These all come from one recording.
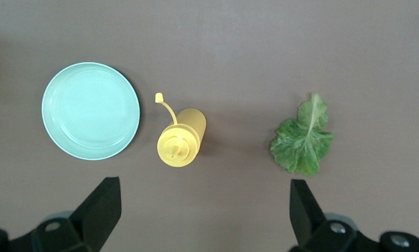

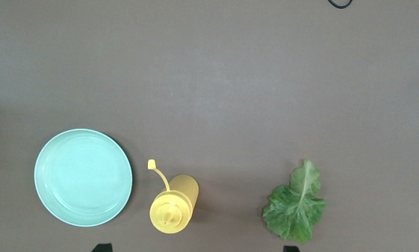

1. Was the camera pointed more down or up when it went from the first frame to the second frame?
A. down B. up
B
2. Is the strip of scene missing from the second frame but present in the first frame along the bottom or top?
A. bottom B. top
A
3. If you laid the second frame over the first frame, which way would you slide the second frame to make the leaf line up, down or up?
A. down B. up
B
